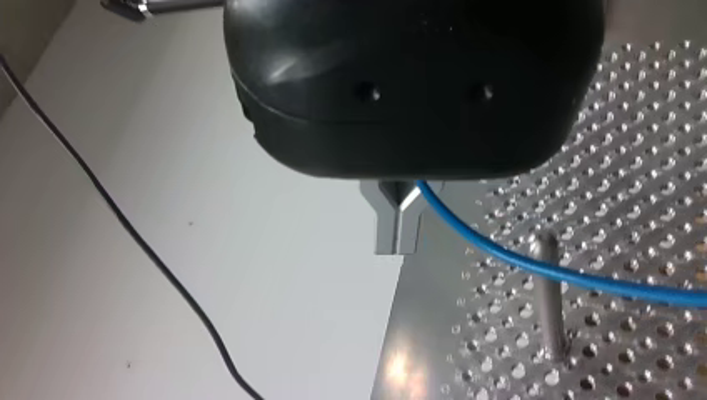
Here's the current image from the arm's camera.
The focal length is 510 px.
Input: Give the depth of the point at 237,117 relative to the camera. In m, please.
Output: Around 1.551 meters.
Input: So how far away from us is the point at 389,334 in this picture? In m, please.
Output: Around 0.362 meters.
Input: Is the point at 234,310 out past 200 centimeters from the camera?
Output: No.
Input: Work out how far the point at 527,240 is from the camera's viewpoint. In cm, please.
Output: Around 36.0 centimeters.
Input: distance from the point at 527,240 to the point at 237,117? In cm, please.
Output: Around 132.7 centimeters.
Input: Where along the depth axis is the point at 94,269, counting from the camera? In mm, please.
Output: Around 1424 millimeters.
